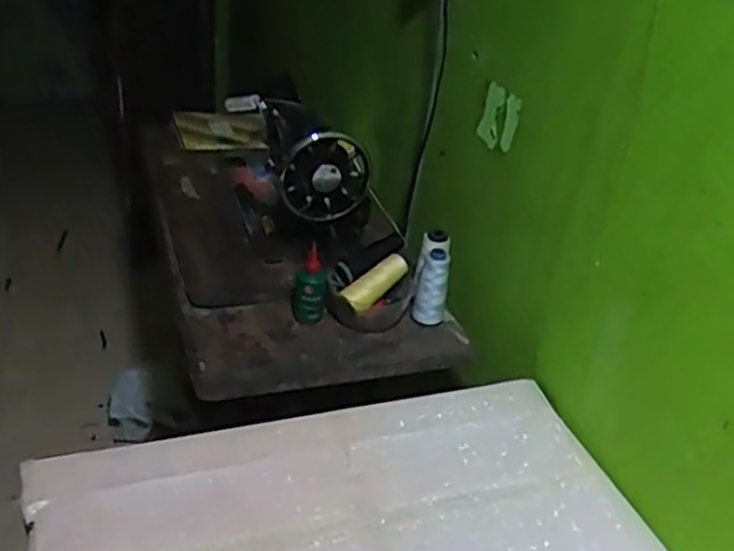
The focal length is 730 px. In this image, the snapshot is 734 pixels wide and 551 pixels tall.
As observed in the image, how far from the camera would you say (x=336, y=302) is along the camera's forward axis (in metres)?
1.057

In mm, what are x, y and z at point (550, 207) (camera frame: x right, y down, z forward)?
(247, -92, 978)

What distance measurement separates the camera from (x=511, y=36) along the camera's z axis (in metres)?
1.040

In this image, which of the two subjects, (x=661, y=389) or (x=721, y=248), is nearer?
(x=721, y=248)

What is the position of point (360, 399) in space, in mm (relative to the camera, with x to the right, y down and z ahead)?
(-8, 164, 962)

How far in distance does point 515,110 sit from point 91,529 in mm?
737

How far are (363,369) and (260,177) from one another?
22.53 inches

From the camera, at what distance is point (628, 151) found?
81.6cm

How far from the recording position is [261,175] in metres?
1.432

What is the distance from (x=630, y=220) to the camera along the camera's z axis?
829 millimetres

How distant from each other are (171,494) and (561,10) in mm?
752

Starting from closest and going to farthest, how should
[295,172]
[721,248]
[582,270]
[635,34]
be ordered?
[721,248], [635,34], [582,270], [295,172]

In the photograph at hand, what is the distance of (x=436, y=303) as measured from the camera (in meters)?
1.067

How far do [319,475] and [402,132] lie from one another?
720 mm

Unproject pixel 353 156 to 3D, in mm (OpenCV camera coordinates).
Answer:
(-20, -175, 1075)

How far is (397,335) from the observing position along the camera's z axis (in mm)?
1062

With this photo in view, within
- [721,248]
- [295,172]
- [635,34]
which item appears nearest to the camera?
[721,248]

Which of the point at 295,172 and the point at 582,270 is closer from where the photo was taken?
the point at 582,270

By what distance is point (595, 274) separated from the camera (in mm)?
884

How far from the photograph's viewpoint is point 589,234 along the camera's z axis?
2.959 ft

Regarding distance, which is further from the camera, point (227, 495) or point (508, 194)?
point (508, 194)

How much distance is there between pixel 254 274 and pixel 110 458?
0.394 m

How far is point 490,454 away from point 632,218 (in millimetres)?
318
